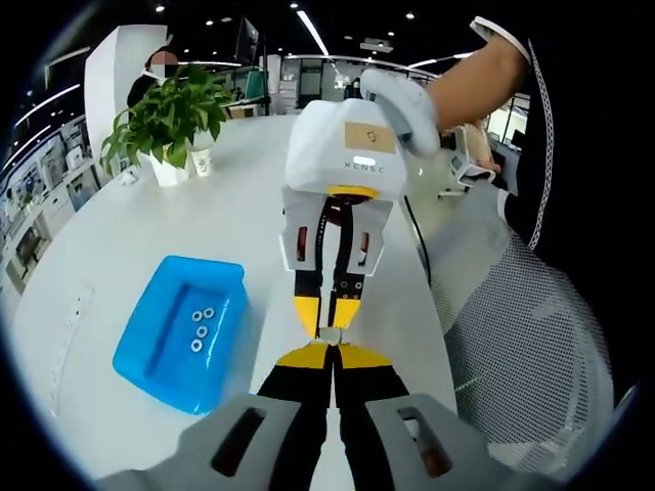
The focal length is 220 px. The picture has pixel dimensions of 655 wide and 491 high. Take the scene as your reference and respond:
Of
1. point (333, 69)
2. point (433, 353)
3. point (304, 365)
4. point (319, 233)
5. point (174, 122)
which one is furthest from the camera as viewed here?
point (333, 69)

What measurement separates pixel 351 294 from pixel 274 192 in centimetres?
35.0

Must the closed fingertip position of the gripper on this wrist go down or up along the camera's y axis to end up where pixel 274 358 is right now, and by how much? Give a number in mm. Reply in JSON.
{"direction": "down", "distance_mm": 58}

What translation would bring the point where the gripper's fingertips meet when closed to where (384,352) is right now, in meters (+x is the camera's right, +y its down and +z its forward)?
(0.055, 0.057, 0.097)

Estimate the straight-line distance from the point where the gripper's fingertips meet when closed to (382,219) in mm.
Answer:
101

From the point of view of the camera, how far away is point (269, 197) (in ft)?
1.424

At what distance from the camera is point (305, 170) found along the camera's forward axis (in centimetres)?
10.0

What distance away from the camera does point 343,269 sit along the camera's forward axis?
0.170 metres

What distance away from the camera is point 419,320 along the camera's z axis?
0.800ft

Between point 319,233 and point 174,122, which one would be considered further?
point 174,122

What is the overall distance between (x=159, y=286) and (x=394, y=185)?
0.275 metres

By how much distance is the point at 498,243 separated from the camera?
218 millimetres

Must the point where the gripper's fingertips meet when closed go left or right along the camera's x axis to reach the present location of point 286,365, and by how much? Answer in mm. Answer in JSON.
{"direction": "left", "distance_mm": 23}

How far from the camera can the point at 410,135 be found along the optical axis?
10.1cm

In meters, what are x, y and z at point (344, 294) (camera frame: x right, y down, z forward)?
(0.011, 0.038, 0.171)

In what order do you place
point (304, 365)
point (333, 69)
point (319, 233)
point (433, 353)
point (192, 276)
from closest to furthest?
point (304, 365), point (319, 233), point (433, 353), point (192, 276), point (333, 69)

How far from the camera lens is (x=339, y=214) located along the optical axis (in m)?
0.180

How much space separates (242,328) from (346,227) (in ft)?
0.540

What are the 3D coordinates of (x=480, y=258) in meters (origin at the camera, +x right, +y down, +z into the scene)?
(0.201, 0.015, 0.241)

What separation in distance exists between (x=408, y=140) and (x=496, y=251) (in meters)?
0.214

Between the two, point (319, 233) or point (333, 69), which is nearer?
point (319, 233)

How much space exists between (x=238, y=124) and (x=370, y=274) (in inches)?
56.62

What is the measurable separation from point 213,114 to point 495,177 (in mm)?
2274

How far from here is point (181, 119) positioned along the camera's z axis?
0.356m

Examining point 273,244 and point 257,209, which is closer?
point 273,244

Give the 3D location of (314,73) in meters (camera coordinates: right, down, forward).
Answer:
(-0.450, -4.753, 4.483)

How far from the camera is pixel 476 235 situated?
0.254 m
